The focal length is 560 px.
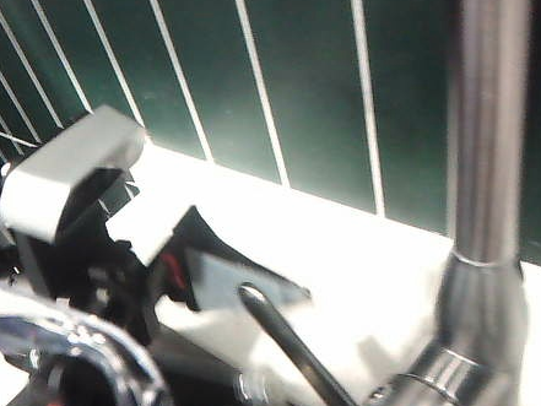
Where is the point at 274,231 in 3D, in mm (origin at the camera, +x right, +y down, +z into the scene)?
(3, 22, 435)

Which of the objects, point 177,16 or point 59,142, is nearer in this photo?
point 59,142

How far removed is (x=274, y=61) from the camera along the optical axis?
0.340 metres

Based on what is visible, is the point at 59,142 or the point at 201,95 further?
the point at 201,95

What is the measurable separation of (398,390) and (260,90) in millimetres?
206

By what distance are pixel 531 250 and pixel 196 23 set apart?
24.0cm

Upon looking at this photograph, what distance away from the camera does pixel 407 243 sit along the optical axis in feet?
1.180

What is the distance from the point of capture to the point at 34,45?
0.523m

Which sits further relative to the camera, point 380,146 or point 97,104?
point 97,104

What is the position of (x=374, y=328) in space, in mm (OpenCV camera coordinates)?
(69, 83, 370)

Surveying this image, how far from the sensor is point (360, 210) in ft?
1.237

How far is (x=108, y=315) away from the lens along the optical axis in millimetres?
261

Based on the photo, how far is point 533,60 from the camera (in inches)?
6.40

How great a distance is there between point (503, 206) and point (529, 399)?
17.3 cm

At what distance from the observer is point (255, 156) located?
41.2 centimetres

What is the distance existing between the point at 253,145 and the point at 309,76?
0.294 feet

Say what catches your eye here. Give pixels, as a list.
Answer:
- mug (0, 399)

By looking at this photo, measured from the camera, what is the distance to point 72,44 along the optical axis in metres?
0.478
